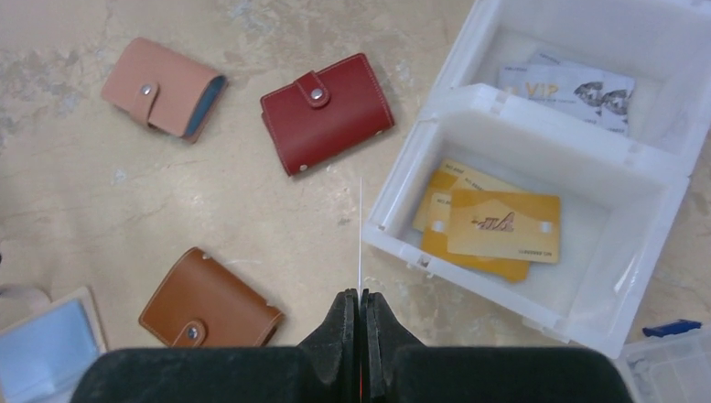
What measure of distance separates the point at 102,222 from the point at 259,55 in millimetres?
223

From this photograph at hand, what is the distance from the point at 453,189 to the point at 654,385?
0.191m

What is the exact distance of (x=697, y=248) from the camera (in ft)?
0.964

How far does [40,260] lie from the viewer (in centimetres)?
39.2

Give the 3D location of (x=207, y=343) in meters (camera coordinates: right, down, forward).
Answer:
(-0.121, 0.115, 0.323)

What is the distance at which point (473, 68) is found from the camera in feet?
1.057

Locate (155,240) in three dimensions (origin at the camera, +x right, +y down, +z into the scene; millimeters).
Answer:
(-187, 37, 375)

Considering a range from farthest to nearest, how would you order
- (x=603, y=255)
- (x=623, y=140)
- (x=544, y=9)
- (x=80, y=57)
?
(x=80, y=57) → (x=544, y=9) → (x=603, y=255) → (x=623, y=140)

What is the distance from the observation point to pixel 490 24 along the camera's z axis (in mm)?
321

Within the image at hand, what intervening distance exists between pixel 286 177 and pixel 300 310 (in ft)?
0.392

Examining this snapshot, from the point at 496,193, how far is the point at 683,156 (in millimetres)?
123

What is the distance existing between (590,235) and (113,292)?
0.418 m

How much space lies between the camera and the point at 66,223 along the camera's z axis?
396 millimetres

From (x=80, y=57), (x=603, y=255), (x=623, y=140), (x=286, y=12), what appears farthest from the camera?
(x=80, y=57)

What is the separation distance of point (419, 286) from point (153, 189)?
26.8 centimetres

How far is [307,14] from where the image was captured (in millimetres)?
400

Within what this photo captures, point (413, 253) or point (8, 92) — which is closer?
point (413, 253)

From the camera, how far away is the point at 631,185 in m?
0.254

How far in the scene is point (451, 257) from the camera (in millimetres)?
315

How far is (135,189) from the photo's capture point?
0.390 m

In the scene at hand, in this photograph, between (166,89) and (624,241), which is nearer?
(624,241)

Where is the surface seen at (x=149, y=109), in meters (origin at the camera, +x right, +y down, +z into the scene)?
(-0.192, -0.086, 0.378)
